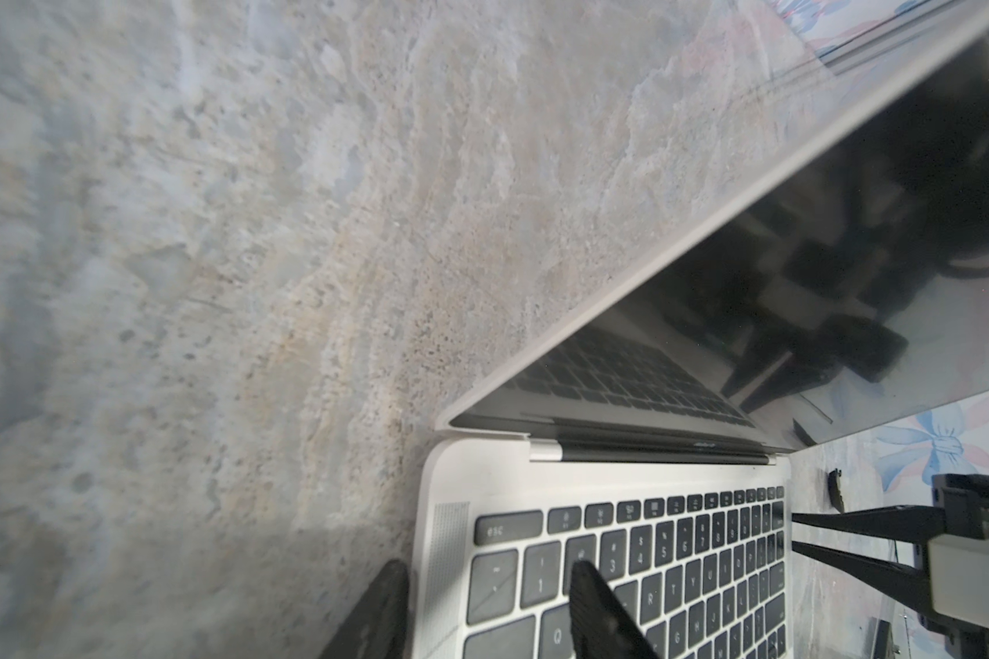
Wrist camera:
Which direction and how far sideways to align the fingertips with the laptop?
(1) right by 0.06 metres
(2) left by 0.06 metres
1
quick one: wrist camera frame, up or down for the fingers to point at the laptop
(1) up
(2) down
1
